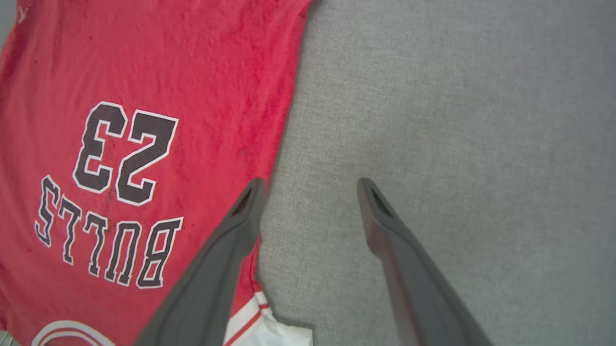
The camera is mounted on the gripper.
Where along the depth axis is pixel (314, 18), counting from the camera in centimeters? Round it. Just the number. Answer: 21
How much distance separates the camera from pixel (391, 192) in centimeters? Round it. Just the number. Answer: 19
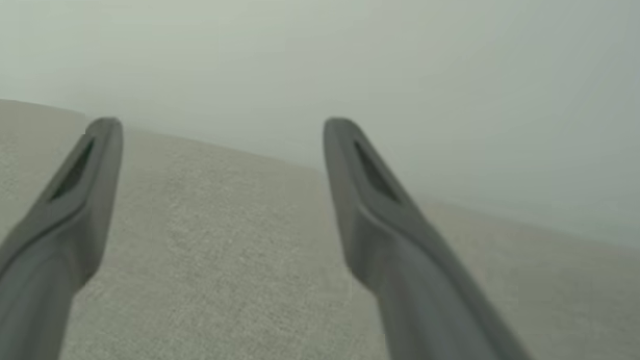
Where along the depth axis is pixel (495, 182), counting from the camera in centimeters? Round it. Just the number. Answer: 63
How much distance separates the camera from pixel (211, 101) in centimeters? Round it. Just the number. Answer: 71
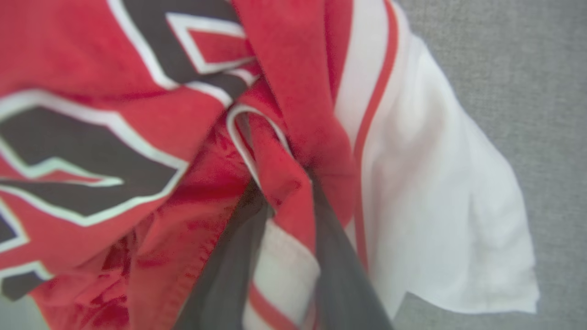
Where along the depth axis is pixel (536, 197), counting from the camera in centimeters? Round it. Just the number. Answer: 9
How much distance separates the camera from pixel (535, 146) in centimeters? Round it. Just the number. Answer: 9
